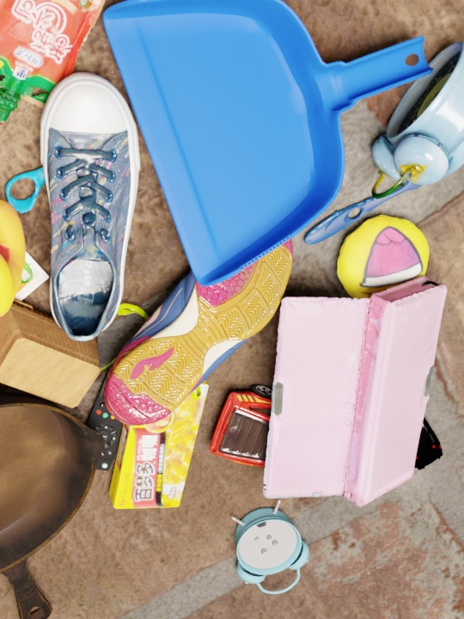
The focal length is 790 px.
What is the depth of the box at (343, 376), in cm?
77.4
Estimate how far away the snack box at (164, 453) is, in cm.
82.2
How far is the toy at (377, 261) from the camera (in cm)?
78.2
